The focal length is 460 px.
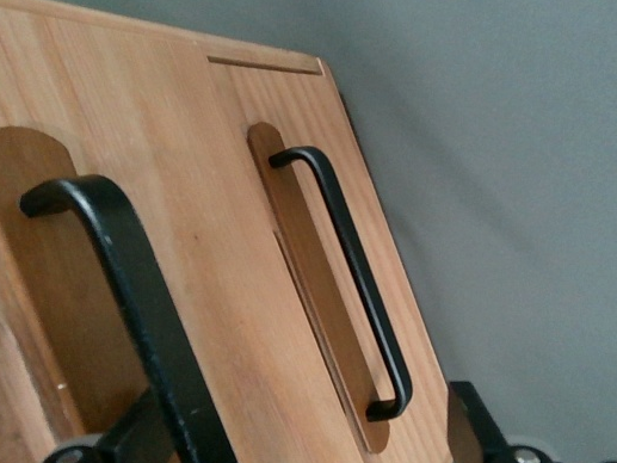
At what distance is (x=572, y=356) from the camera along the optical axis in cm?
33.0

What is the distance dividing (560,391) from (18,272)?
0.361 m

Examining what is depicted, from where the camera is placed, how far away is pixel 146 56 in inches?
8.11

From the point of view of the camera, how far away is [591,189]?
29.9cm

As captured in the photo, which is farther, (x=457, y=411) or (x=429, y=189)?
(x=429, y=189)

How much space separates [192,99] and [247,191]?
0.167 ft

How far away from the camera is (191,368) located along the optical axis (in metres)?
0.127

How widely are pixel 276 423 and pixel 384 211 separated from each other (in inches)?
8.64

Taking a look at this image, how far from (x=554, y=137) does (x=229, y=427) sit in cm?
27.3

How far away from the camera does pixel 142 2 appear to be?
460mm

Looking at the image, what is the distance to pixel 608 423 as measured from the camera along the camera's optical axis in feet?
1.075

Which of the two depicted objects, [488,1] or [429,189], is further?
[429,189]

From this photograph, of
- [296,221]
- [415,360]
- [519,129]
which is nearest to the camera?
[296,221]

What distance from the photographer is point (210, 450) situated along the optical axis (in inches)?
4.84

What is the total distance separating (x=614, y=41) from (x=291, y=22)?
0.782 ft

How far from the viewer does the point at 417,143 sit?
0.353 meters

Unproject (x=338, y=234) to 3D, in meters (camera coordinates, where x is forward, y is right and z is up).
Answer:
(0.246, 0.016, -0.002)

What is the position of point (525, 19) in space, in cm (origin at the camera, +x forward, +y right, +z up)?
(29.6, 14.5, 14.2)

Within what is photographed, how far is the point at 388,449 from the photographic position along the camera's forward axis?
0.910 ft

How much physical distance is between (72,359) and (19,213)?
0.047m

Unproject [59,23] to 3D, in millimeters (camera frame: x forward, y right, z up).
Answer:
(177, -93, 78)

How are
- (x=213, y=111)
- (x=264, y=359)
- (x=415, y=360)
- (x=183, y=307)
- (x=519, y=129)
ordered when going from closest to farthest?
(x=183, y=307) < (x=264, y=359) < (x=213, y=111) < (x=519, y=129) < (x=415, y=360)

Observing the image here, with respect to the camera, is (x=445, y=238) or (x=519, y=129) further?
(x=445, y=238)
